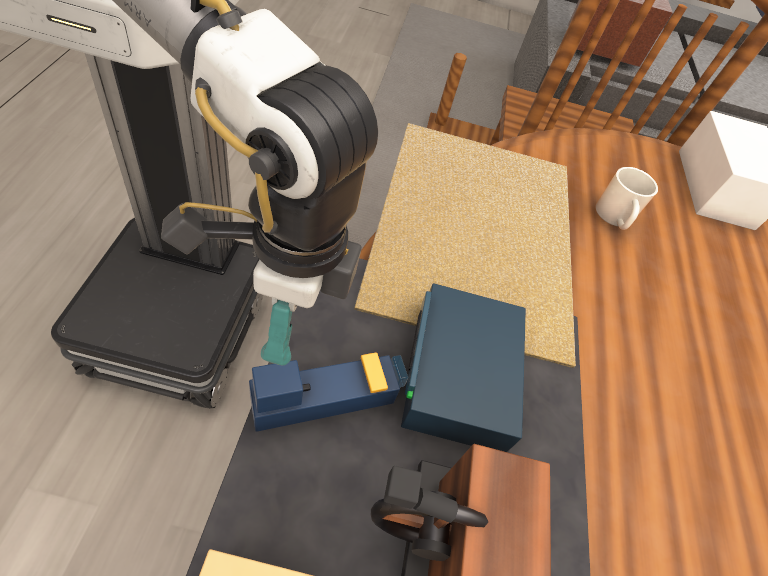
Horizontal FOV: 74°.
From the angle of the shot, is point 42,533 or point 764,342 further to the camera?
point 42,533

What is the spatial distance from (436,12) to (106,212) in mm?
2312

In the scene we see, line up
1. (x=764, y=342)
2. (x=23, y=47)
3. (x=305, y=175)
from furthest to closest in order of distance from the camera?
(x=23, y=47) > (x=764, y=342) > (x=305, y=175)

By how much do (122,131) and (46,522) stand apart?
927 mm

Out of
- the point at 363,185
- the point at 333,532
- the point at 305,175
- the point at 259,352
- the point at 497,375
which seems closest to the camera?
the point at 305,175

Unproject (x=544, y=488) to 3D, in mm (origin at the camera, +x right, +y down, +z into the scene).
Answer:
(154, 193, 490)

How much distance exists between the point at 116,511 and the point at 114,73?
1.001 m

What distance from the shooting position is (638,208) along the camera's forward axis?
0.912 m

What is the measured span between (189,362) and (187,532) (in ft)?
1.360

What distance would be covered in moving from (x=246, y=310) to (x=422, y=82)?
5.588 ft

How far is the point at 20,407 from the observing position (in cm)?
134.5

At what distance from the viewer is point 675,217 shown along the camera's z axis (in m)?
1.037

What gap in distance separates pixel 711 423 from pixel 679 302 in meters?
0.226

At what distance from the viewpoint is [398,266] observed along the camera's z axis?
810 millimetres

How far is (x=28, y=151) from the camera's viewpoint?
74.00 inches

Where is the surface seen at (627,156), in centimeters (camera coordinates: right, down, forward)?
(54.5, -29.4, 114.0)

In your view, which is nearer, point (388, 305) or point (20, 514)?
point (388, 305)

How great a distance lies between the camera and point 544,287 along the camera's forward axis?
32.99 inches

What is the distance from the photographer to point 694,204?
106.9 cm

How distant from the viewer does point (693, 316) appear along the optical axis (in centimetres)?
87.9

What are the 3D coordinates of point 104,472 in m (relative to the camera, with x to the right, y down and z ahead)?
(-0.707, 0.467, 1.288)

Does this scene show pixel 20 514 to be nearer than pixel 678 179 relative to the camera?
No

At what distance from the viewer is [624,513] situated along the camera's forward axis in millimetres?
651
